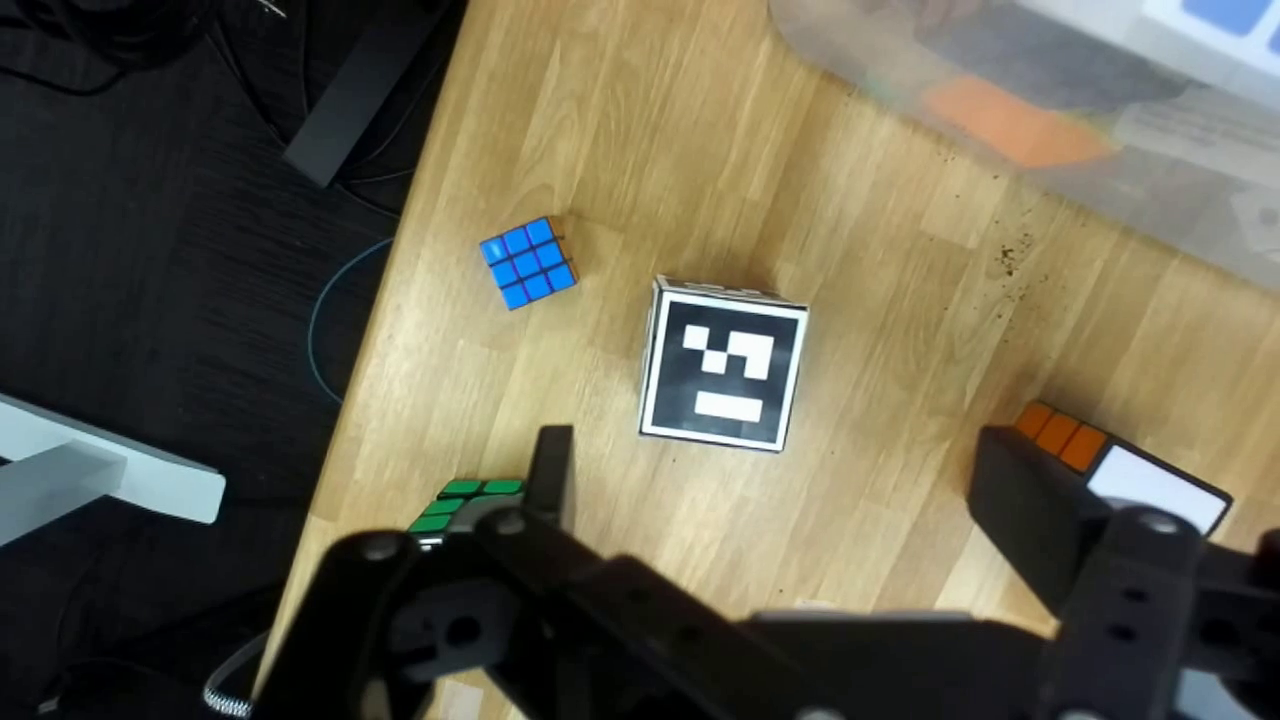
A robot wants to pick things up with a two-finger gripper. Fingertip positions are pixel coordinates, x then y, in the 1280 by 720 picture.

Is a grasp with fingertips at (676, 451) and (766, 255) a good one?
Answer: Yes

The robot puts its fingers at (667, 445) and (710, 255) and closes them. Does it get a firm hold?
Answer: Yes

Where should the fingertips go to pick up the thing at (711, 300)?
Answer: [[617, 342], [809, 369]]

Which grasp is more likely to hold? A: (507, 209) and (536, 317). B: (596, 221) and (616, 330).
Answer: A

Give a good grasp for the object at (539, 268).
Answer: [[480, 282], [592, 237]]

